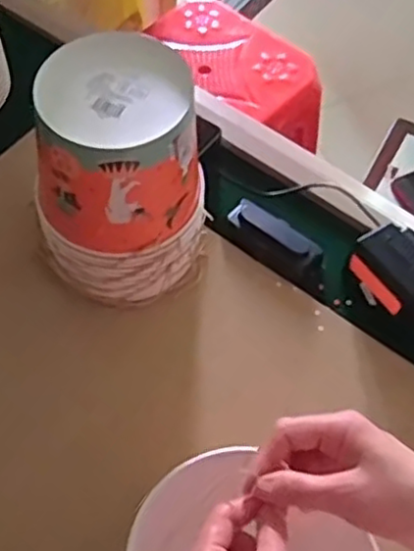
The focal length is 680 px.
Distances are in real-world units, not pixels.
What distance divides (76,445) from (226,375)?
6.12 inches

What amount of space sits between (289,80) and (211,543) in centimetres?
81.4

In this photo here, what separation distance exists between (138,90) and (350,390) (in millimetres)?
341

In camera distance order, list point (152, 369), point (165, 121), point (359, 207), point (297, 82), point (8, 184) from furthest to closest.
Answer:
1. point (297, 82)
2. point (8, 184)
3. point (359, 207)
4. point (152, 369)
5. point (165, 121)

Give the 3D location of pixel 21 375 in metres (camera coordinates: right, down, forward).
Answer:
(-0.244, 0.130, 0.872)

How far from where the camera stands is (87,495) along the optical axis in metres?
0.606

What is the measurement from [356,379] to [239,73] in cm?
58.6

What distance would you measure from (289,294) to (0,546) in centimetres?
36.0

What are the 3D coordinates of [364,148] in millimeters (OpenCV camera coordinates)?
(343, -282, 1529)

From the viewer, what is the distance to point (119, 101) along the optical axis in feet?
1.772

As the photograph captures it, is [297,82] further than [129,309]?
Yes

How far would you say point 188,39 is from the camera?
1121mm

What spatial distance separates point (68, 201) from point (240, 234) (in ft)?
0.742

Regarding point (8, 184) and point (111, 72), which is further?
point (8, 184)

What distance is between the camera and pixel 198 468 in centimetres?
48.0

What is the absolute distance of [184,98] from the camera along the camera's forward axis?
54.5cm

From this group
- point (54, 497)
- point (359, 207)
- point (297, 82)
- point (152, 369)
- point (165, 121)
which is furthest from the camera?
point (297, 82)

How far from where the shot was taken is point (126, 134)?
0.518m

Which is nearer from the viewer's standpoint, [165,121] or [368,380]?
[165,121]

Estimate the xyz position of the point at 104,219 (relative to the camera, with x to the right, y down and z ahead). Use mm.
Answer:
(-89, -49, 577)

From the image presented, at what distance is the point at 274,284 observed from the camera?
710mm

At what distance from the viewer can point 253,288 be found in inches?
27.65

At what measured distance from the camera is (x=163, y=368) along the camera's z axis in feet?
2.163
